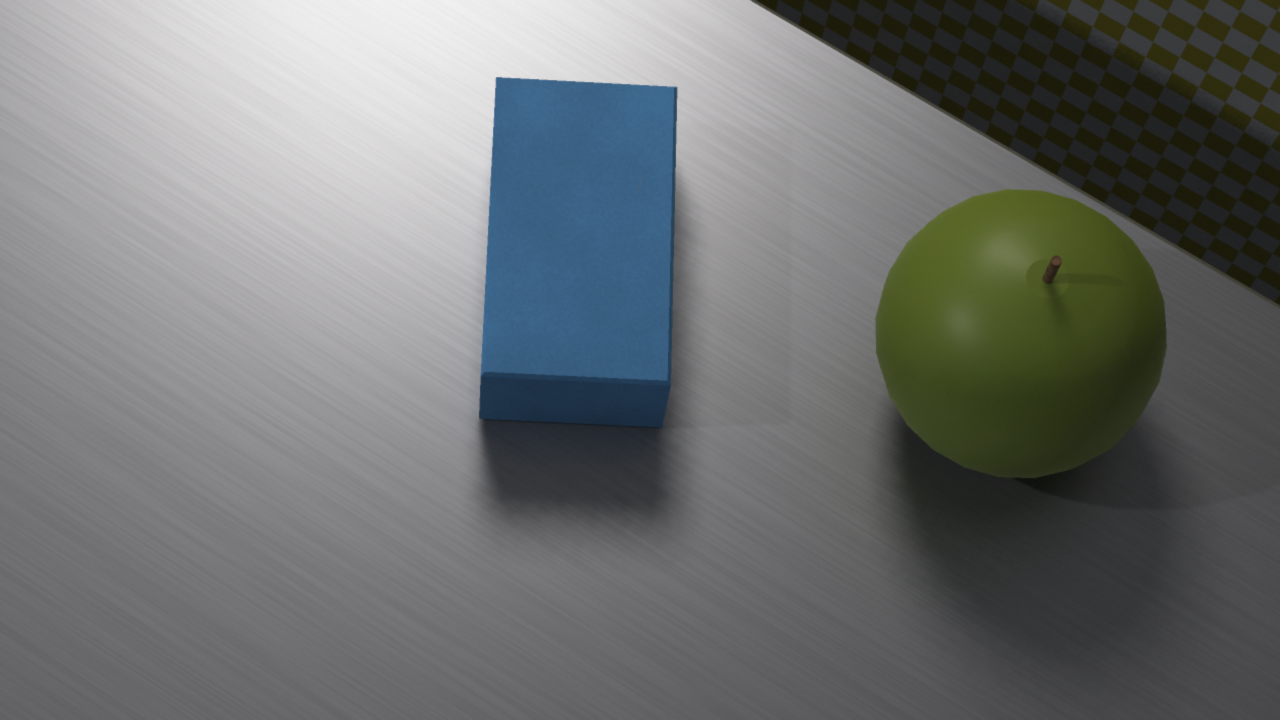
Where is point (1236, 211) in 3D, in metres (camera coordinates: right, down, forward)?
(0.260, -0.065, 1.192)

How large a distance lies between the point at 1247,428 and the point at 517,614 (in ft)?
0.623

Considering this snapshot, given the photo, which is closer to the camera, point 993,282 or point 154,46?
point 993,282

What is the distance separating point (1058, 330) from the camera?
62.6cm

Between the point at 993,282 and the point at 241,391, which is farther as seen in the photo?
the point at 241,391

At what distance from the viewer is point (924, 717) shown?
25.71 inches

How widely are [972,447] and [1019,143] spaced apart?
0.627m

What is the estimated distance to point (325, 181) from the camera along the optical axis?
696 millimetres

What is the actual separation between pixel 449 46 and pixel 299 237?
0.067m

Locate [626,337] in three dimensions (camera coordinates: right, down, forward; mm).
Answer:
(-3, -5, 654)

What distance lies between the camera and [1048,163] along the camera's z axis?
124.8cm

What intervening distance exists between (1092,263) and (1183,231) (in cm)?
61.5

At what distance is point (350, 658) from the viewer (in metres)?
0.649

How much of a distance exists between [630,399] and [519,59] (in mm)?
107

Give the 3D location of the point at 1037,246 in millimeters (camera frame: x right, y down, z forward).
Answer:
(92, -26, 633)

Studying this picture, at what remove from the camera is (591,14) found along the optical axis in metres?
0.720

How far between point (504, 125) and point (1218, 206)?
1.960ft

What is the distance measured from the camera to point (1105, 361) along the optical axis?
62.8 centimetres

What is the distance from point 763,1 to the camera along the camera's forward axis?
127.4 cm

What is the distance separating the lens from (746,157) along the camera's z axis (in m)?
0.707
